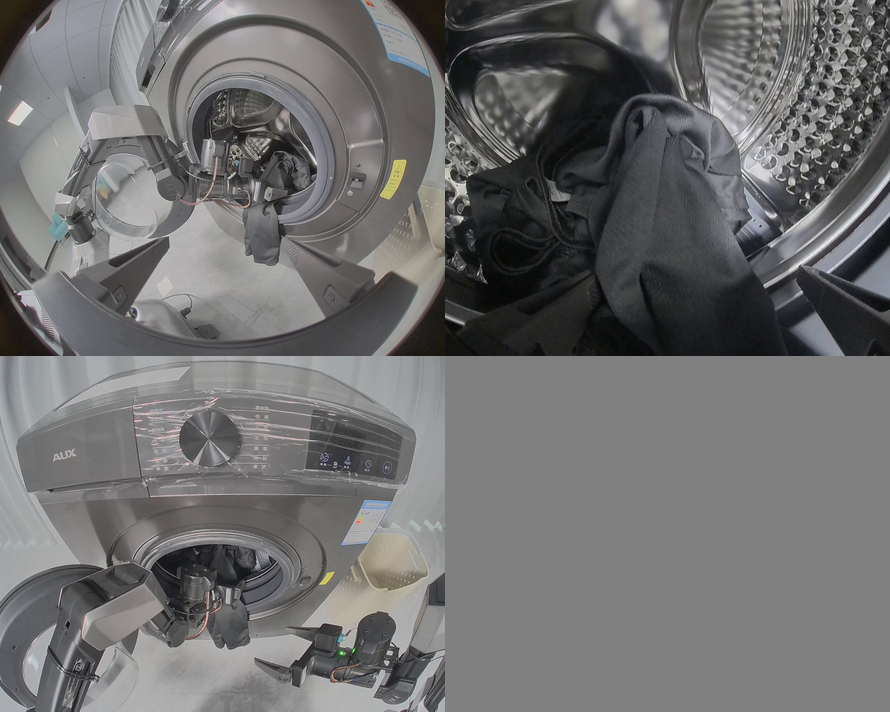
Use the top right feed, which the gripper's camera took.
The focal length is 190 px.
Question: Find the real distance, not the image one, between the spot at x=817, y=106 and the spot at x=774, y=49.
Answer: About 106 millimetres

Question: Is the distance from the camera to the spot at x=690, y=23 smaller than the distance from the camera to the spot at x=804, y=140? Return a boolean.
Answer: True

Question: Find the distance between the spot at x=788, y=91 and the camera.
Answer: About 236 millimetres

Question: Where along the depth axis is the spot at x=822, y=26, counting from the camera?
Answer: About 166 millimetres

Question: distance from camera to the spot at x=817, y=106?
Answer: About 203 millimetres

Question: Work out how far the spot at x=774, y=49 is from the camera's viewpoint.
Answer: About 219 millimetres

